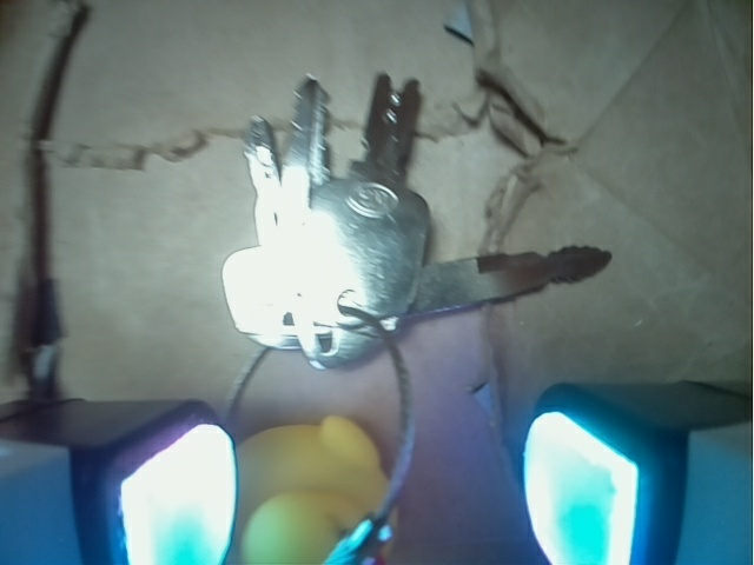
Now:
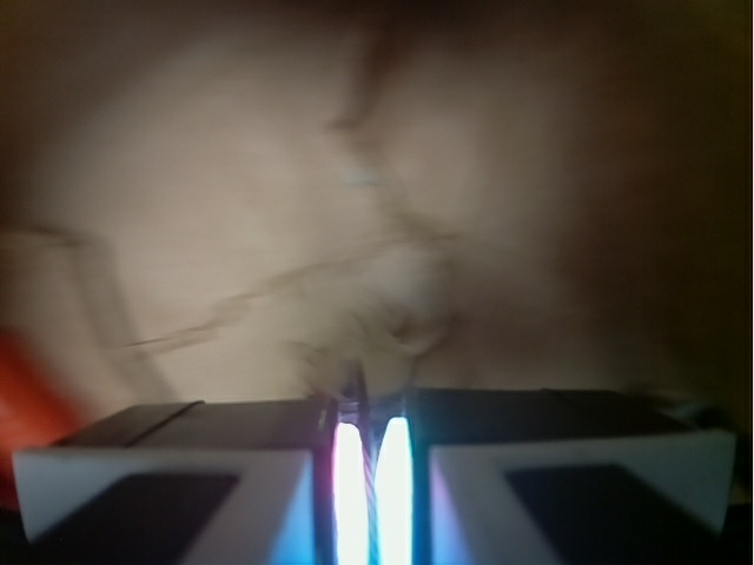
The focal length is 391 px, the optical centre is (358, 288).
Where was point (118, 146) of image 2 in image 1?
out of view
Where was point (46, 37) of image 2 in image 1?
out of view
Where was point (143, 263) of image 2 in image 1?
[124, 18]
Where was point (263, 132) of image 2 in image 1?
out of view
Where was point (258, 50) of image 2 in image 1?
out of view
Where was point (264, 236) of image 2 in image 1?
[307, 28]
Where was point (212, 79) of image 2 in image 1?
out of view
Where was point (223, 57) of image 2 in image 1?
out of view
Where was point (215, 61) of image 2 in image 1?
out of view
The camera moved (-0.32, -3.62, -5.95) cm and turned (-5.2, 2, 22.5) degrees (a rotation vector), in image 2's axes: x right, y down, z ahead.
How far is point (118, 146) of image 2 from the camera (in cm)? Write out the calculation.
Match in image 1: out of view, so can't triangulate
Depth ≈ 13.0 cm
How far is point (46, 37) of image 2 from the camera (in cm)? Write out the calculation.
Match in image 1: out of view, so can't triangulate
Depth ≈ 12.6 cm
